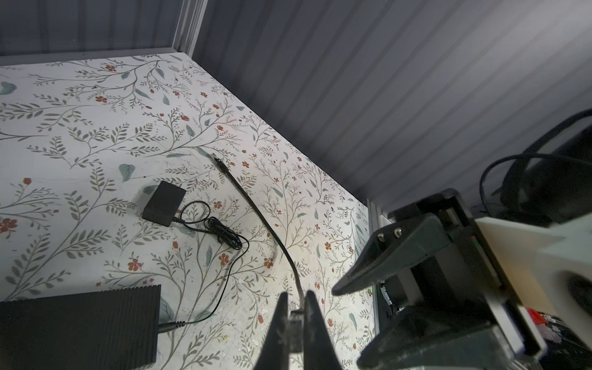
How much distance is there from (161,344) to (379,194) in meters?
0.66

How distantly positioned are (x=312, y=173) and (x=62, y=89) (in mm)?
509

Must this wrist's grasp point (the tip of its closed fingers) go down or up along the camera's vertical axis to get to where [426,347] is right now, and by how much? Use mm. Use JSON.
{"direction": "down", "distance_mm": 36}

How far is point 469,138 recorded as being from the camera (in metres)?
0.56

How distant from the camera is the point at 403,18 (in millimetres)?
468

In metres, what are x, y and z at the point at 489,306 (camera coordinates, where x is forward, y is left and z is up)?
(0.120, -0.112, -0.066)

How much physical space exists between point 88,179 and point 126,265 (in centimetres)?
12.0

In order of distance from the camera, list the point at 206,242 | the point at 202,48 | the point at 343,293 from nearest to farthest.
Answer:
the point at 343,293, the point at 206,242, the point at 202,48

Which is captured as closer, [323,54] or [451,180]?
[323,54]

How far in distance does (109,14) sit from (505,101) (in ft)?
2.89

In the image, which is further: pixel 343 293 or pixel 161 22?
pixel 161 22

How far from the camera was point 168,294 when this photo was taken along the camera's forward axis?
24.6cm

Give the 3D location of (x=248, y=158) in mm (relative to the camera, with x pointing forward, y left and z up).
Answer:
(480, 111, 57)

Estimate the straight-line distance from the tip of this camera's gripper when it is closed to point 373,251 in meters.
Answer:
0.10

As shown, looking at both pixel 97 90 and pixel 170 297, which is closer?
pixel 170 297

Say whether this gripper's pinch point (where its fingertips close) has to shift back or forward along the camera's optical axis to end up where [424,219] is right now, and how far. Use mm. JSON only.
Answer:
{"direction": "forward", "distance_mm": 42}

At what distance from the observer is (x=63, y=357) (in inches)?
6.40

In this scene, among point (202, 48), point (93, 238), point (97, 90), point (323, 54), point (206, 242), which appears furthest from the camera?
point (202, 48)

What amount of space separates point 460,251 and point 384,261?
0.157 feet

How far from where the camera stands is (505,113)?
512 mm

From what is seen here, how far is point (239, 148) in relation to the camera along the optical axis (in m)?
0.48

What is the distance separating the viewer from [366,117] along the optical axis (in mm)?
594

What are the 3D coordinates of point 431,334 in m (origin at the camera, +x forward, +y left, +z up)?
(0.126, -0.082, -0.085)

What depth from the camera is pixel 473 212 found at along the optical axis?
0.17 meters

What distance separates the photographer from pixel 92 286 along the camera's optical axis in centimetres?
21.3

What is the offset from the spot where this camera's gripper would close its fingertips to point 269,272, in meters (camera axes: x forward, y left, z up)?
(0.248, 0.043, -0.084)

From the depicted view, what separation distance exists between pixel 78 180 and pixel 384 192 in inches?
28.42
